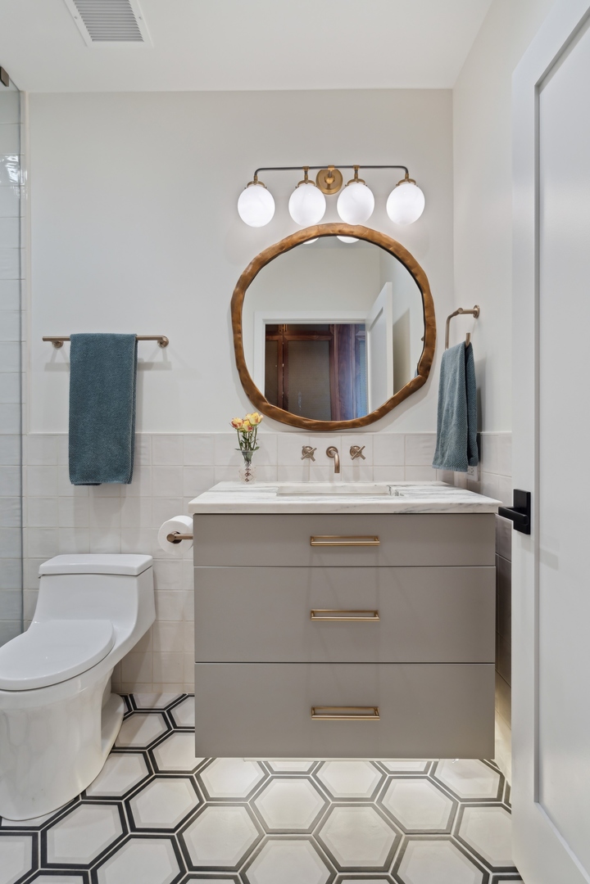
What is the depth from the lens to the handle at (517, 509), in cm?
98.3
